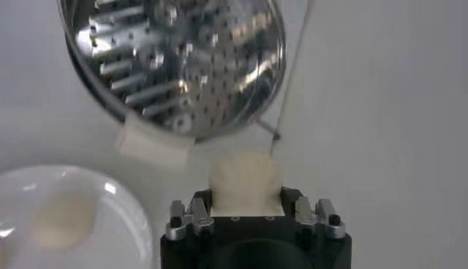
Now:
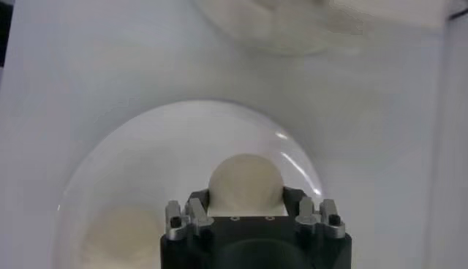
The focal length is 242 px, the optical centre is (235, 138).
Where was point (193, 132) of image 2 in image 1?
[59, 183]
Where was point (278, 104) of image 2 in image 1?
[136, 173]
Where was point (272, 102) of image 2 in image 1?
[131, 171]
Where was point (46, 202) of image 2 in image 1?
out of view
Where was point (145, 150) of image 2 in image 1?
[14, 191]
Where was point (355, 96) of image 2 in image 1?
[195, 175]
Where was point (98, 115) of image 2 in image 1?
out of view
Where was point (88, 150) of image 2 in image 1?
out of view
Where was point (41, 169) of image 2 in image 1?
out of view
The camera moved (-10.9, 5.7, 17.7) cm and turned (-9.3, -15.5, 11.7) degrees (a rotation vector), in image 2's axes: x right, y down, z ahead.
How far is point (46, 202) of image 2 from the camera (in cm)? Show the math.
Same point in image 1: out of view, so can't triangulate
Depth by eye ~ 26.0 cm
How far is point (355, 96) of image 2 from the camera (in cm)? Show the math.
Same point in image 1: (195, 175)
Lens distortion: small
Corrected for the turn = (195, 175) rotated by (9.3, 15.5, -11.7) degrees = (265, 136)
Disparity in x = 265 - 355 = -90 px
Pixels from centre = 265 - 235 = 30 px
Depth = (focal length * move right - pixels from centre * move ahead) / disparity = (242 * (-10.9) - 30 * 17.7) / (-90) = (-2637.8 - 531) / (-90) = -3168.8 / (-90) = 35.2 cm
